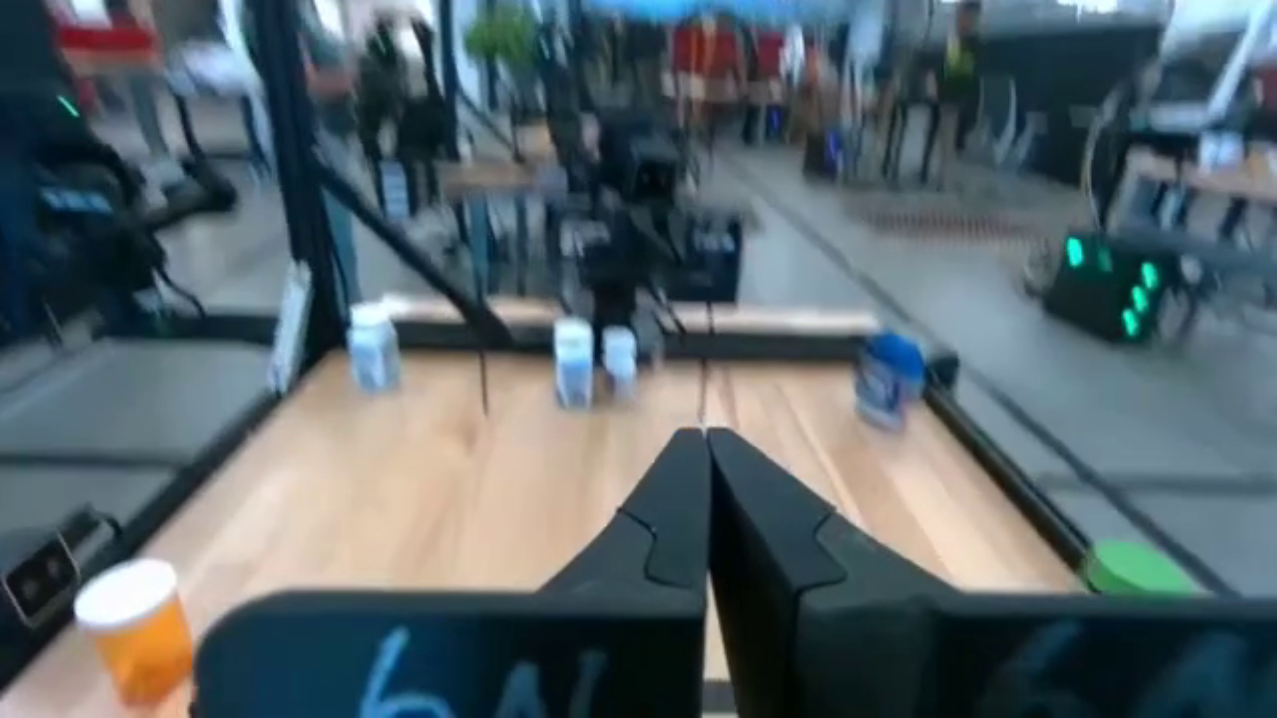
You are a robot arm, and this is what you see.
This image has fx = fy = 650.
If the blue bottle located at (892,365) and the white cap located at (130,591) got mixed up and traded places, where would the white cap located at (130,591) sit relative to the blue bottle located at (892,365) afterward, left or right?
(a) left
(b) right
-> (b) right
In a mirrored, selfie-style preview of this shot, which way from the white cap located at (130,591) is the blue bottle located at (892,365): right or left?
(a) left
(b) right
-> (a) left
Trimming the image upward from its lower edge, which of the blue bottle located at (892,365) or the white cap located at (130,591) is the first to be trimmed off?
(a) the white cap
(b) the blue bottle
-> (a) the white cap
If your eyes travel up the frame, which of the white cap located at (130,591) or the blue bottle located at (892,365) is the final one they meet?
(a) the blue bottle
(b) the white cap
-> (a) the blue bottle
